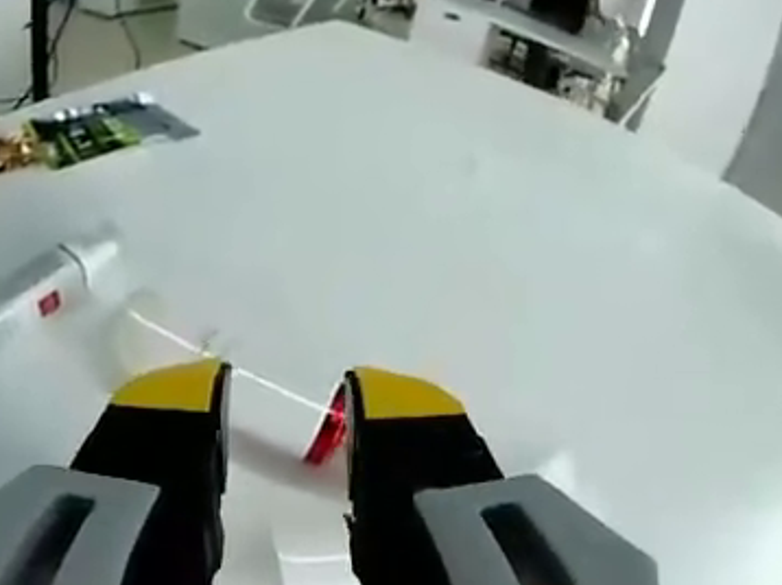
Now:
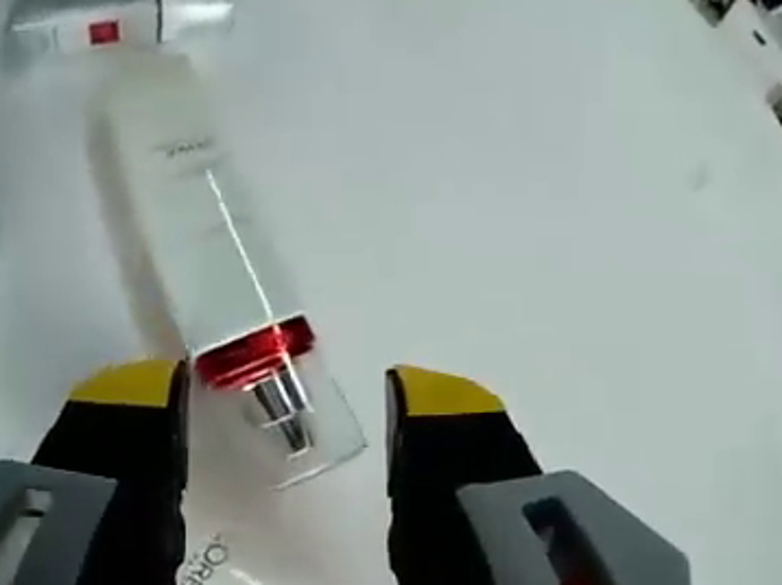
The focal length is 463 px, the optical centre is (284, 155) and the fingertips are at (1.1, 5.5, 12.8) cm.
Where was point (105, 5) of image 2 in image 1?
[40, 281]
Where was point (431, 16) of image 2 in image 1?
[239, 173]
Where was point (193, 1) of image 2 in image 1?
[94, 249]
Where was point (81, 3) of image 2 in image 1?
[22, 287]
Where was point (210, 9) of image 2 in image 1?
[108, 249]
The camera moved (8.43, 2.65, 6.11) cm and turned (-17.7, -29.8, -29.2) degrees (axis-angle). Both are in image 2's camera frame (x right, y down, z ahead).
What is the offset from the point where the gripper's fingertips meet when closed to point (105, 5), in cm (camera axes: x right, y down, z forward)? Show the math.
Same point in image 1: (40, 281)
Lens distortion: too large to triangulate
Depth by eye ≈ 21.2 cm
Right of the camera ≈ -9.0 cm
Down from the camera ≈ -7.6 cm
From the fingertips = (right, down, depth) - fingertips = (-9.0, -7.6, 21.2) - (1.1, 5.5, 12.8) = (-10.1, -13.1, 8.4) cm
Between the fingers? no
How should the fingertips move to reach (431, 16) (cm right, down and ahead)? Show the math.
Same point in image 1: (239, 173)
Lens distortion: too large to triangulate
Depth by eye ≈ 30.4 cm
Right of the camera ≈ 10.3 cm
Down from the camera ≈ -9.8 cm
From the fingertips = (right, down, depth) - fingertips = (10.3, -9.8, 30.4) - (1.1, 5.5, 12.8) = (9.2, -15.3, 17.6) cm
Between the fingers? no
